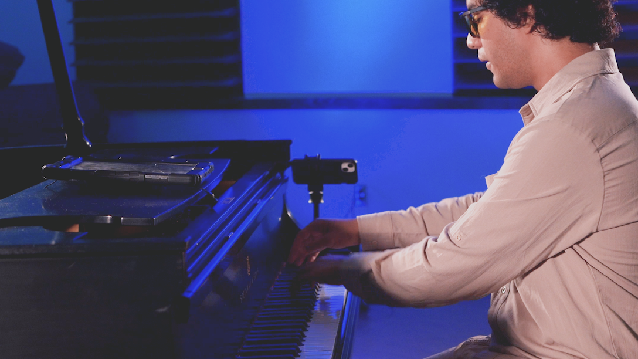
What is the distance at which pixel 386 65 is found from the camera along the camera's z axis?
4096 millimetres

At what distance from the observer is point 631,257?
1.31m

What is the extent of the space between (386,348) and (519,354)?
6.28 feet

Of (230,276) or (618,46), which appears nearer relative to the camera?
(230,276)

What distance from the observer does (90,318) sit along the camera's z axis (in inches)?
43.0

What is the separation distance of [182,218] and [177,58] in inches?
132

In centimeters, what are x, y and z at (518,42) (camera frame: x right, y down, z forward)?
(38, -27, 149)

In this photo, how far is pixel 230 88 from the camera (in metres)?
4.38

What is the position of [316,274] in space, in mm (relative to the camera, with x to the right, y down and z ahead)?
(-6, 194, 1564)

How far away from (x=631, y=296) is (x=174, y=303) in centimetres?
77

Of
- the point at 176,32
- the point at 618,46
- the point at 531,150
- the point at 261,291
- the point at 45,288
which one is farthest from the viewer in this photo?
the point at 176,32

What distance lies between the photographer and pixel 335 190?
13.9 ft

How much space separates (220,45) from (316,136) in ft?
2.57

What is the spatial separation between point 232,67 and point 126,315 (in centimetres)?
342

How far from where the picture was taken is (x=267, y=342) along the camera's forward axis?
4.77 feet

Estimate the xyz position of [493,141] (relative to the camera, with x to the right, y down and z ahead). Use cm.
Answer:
(89, -19, 395)

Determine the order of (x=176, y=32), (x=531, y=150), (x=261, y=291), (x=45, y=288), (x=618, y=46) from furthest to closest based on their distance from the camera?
(x=176, y=32) > (x=618, y=46) > (x=261, y=291) > (x=531, y=150) > (x=45, y=288)

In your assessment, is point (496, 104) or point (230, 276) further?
point (496, 104)

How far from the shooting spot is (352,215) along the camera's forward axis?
4.23 meters

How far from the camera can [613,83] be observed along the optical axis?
137 cm

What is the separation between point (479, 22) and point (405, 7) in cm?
257

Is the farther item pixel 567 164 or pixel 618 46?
pixel 618 46

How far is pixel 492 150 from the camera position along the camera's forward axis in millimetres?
3956
